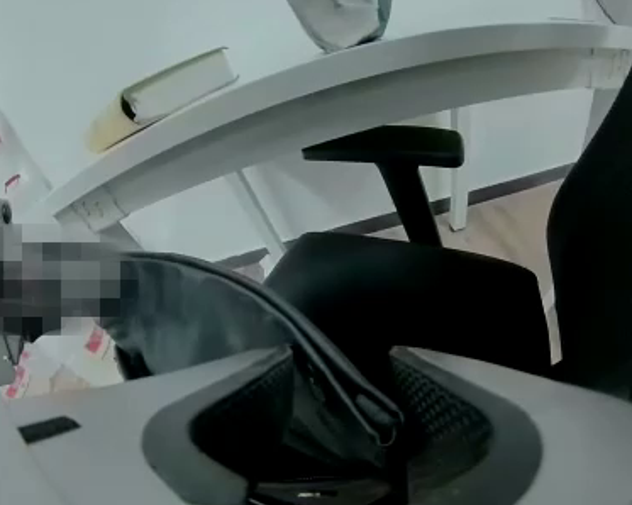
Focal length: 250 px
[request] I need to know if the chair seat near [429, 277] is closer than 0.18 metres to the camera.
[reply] No
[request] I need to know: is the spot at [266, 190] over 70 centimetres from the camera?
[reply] Yes
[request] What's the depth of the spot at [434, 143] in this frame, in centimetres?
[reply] The depth is 29.5 centimetres.
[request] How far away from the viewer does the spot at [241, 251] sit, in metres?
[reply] Around 1.245 metres.
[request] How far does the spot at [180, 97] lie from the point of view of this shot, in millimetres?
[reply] Depth: 244 millimetres.
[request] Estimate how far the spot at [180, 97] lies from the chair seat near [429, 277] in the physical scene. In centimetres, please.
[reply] Looks like 42.2 centimetres.
